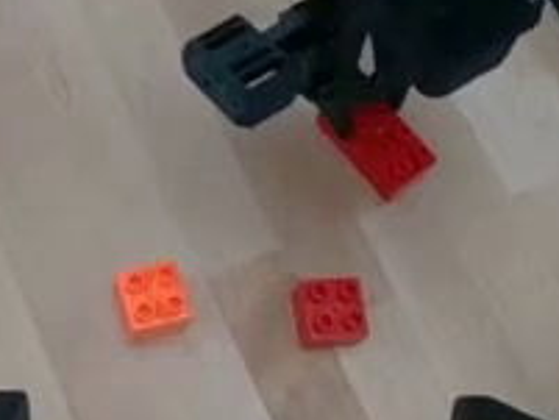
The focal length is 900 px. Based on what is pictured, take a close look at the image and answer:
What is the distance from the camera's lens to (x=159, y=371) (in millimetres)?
447

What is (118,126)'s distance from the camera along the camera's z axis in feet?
1.64

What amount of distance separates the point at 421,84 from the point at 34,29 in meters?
0.23

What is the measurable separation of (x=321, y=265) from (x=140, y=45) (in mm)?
164

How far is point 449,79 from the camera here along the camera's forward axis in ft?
1.38

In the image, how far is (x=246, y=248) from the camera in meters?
0.49

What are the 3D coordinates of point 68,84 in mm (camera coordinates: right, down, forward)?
(-119, -70, 503)

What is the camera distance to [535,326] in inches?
20.21

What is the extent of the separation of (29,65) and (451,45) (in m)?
0.23

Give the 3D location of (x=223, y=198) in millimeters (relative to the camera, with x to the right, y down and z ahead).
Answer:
(-32, -6, 498)

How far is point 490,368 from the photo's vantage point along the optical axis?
0.50 m

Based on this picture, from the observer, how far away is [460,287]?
1.680ft

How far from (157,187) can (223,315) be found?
0.263 feet

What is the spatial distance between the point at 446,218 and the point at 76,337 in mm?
221

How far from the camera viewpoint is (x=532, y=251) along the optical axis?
53.4 cm

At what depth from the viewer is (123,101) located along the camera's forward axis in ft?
1.67

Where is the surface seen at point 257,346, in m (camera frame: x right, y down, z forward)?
(-0.012, 0.071, 0.466)

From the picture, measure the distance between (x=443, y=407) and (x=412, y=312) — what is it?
0.174 feet
